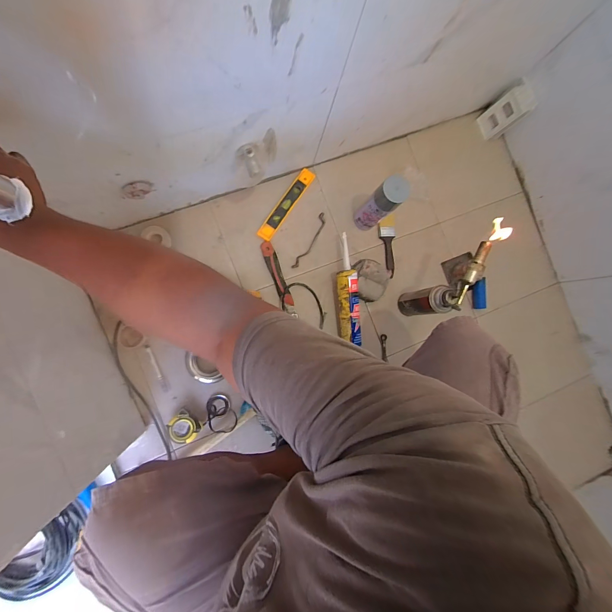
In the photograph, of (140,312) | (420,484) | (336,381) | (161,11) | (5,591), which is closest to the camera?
(420,484)

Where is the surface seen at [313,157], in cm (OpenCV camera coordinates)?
(2.0, -38.8, 78.9)

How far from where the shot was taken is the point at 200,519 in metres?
0.41

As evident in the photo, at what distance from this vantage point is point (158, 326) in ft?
0.96

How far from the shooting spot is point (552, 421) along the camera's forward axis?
1.03 m

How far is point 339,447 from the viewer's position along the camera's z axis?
0.631 feet

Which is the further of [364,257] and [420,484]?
[364,257]

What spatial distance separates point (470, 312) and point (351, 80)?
2.232ft

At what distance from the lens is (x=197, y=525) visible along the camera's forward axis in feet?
1.31

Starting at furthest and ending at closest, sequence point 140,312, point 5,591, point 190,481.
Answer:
point 5,591, point 190,481, point 140,312

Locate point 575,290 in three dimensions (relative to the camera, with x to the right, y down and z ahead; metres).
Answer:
(0.753, -0.043, 0.844)

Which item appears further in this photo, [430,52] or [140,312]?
[430,52]

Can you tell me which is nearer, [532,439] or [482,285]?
[482,285]

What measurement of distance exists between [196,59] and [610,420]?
4.614 feet

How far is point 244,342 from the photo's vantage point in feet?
0.85

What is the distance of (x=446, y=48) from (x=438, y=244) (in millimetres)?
431

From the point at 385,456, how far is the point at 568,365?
114.1cm

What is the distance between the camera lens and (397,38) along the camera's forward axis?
1.625ft

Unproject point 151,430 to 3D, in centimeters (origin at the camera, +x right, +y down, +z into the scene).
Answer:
(-38.1, 30.6, 74.4)

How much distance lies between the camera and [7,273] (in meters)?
0.50

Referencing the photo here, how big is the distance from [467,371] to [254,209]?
0.62 m

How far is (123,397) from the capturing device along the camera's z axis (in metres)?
0.68

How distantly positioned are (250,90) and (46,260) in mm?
384
